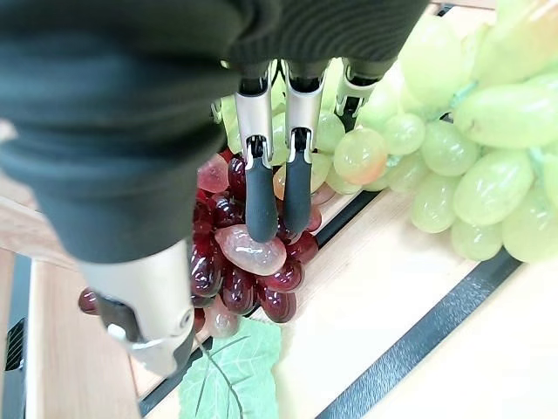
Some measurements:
As seen in the photo, which lies farther from the camera: the surface at 551,124 or the surface at 400,16?

surface at 551,124

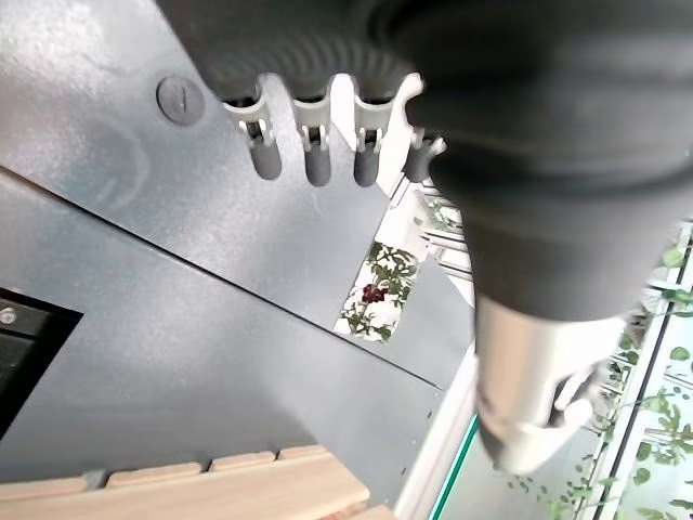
As seen in the photo, which lies farther from the camera: the surface at 512,348 or the surface at 125,498?

surface at 125,498

